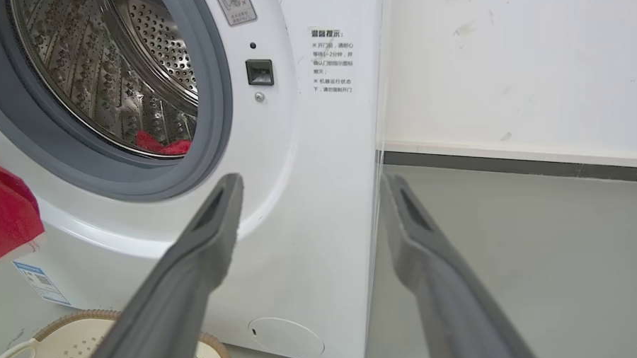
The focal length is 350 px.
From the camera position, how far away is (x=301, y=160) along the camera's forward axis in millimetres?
313

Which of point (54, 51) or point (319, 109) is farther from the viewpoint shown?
point (54, 51)

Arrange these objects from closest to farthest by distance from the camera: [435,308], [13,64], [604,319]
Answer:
1. [435,308]
2. [13,64]
3. [604,319]

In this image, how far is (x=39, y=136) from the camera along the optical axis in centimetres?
42.2

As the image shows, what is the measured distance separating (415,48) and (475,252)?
0.474 m

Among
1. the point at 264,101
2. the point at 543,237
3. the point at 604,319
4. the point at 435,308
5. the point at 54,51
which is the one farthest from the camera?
the point at 543,237

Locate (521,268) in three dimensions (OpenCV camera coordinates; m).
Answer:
(0.396, 0.175, 0.693)

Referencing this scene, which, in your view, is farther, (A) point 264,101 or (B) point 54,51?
(B) point 54,51

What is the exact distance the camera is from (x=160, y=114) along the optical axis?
0.699 m

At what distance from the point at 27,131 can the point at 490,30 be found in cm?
85.1

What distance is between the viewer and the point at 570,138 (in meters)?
0.842

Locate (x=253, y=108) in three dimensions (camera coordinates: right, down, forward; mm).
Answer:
(-61, -65, 315)

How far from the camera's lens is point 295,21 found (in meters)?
0.241

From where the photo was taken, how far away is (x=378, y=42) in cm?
24.2

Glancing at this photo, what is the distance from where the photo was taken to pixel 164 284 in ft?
0.237

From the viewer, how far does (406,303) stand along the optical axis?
0.650 m

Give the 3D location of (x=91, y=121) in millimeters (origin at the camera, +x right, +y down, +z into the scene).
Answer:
(-349, -89, 513)

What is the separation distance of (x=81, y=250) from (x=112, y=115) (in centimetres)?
27.4

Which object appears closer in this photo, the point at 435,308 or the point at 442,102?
the point at 435,308

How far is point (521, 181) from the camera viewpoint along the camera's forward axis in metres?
0.904

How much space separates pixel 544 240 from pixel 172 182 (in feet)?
2.452

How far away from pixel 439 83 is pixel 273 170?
2.092 ft

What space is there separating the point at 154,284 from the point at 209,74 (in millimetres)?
262
